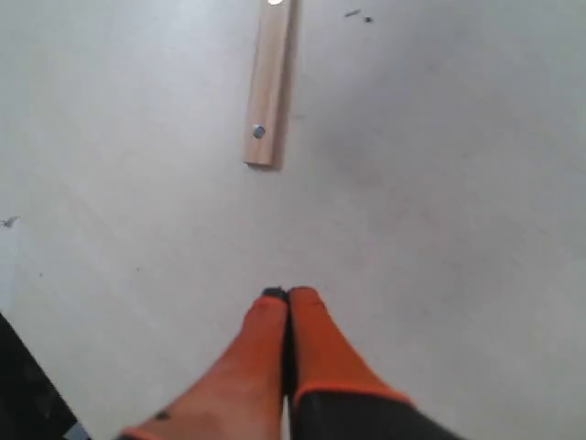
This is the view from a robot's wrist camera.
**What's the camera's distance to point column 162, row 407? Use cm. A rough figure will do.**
26cm

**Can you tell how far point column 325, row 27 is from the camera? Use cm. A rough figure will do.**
24cm

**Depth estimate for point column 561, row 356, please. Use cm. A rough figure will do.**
20cm

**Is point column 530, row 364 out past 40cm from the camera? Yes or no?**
no

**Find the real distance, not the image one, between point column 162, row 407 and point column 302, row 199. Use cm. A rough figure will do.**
15cm

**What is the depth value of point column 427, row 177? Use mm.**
223mm

